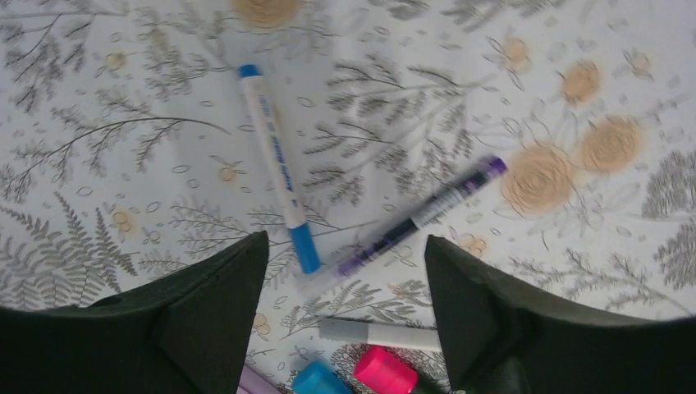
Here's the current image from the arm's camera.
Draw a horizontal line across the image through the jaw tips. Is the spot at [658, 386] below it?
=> yep
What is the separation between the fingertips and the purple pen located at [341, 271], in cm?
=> 6.7
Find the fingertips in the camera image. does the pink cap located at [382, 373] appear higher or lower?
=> lower
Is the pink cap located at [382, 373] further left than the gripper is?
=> nope
